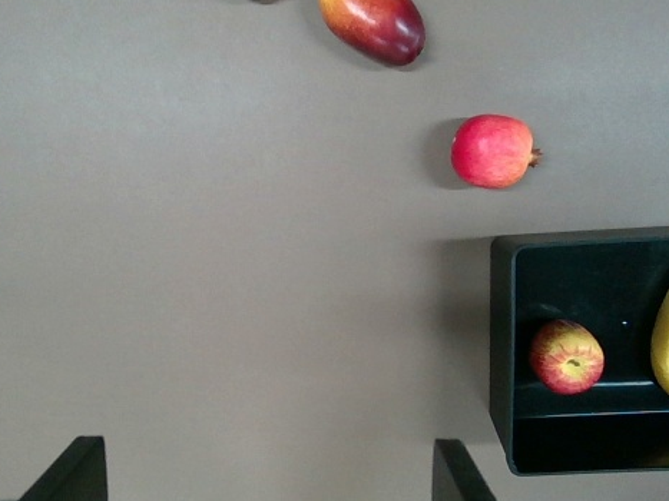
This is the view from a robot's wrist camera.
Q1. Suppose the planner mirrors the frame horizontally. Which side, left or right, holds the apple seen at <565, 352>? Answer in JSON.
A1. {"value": "left"}

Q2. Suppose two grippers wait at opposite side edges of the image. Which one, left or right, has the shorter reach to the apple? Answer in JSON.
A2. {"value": "right"}

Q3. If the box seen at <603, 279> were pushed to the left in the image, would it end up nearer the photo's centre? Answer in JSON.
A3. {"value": "yes"}

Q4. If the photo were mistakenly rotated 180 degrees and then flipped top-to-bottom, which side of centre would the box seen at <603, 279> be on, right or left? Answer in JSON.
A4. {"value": "left"}

